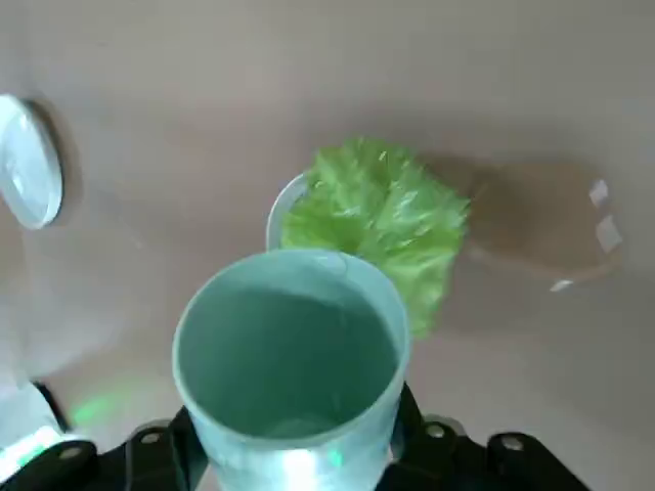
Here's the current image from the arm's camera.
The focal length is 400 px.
Give me the depth of the lettuce @ (381, 219). Answer in a sentence.
Answer: Relative to the camera, the lettuce @ (381, 219) sits at a depth of 232 mm.
Which one is deeper in the image, the smaller grey dish @ (281, 213) or the cup @ (291, 357)? Answer in a sentence.
Answer: Of the two, the cup @ (291, 357) and the smaller grey dish @ (281, 213), the farther is the smaller grey dish.
Work out whether the point at (499, 323) or the point at (62, 82) is the more distant one. Answer in a sentence.
Answer: In this photo, of the point at (499, 323) and the point at (62, 82), the more distant one is the point at (62, 82).
If you stretched a string from the lettuce @ (381, 219) straight to the cup @ (291, 357), how long would it be? Answer in a sentence.
Answer: In the real scene, the lettuce @ (381, 219) and the cup @ (291, 357) are separated by 108 mm, point to point.
What's the range from the camera to the point at (497, 441)? Answer in a sentence.
Answer: The point at (497, 441) appears at a camera distance of 98 mm.
